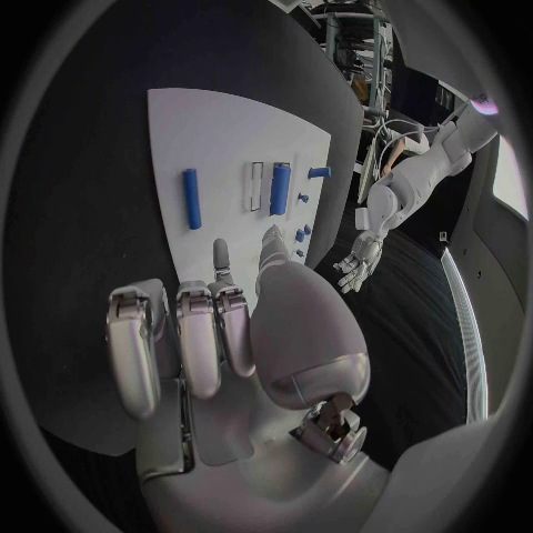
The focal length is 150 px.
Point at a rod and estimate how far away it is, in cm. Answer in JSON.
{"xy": [191, 197], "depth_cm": 12.8}
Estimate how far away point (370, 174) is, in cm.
138.7
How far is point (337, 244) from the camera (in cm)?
150.5
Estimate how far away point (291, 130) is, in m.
0.205
